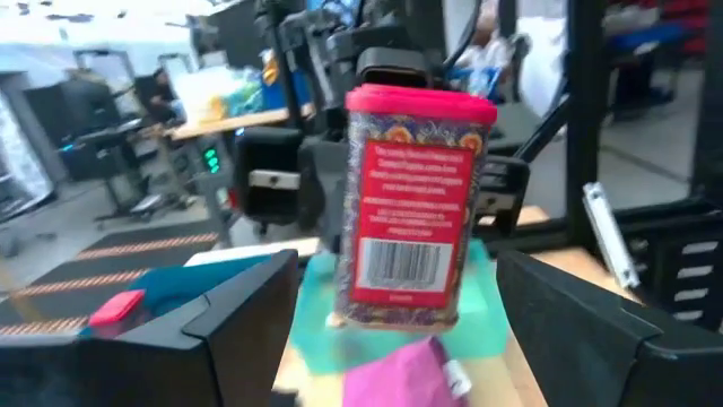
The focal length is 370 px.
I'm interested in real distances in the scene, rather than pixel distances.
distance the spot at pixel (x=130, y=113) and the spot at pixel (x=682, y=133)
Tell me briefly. About 574.3 cm, straight-line.
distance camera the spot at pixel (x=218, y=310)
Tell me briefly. 6.8 cm from the camera.
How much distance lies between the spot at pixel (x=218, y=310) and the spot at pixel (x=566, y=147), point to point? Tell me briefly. Somewhere around 58.2 cm.
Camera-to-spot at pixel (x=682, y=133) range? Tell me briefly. Close to 344.8 cm.
